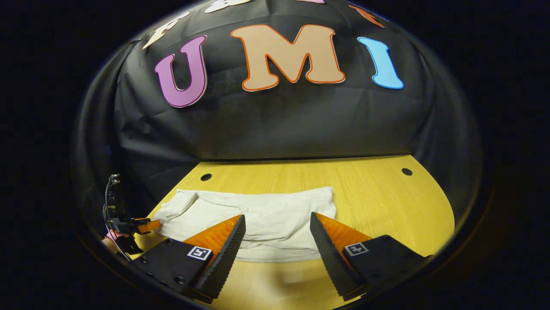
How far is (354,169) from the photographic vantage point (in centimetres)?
50.6

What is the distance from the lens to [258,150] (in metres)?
0.597

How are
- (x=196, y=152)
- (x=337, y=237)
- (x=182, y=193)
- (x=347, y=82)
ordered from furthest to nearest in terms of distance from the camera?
(x=196, y=152)
(x=182, y=193)
(x=347, y=82)
(x=337, y=237)

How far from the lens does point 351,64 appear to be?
32.6 cm

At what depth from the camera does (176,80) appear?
35.9cm

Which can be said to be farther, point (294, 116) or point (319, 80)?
point (294, 116)

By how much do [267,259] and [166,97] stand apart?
2.336 ft

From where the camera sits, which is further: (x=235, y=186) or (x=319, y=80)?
(x=235, y=186)

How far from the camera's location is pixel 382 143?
476mm

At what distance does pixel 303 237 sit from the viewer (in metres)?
0.251

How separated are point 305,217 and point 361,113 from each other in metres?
0.453

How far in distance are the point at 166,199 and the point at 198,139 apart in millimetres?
364

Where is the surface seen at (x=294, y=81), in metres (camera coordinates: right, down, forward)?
(0.068, -0.301, 0.403)

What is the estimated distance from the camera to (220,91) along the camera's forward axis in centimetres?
43.5

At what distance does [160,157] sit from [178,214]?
41.6cm

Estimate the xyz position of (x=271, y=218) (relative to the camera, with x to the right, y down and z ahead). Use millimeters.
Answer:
(-10, 180, 341)

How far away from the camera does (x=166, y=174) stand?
63.1cm

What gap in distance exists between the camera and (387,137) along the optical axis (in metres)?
0.452

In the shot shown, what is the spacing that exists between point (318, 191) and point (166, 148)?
724 mm

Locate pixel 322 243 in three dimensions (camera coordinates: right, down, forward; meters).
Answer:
(0.043, 0.088, 0.100)

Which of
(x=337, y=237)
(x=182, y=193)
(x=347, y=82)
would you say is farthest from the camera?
(x=182, y=193)

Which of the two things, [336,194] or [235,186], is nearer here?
[336,194]

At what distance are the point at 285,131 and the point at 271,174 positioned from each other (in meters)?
0.204
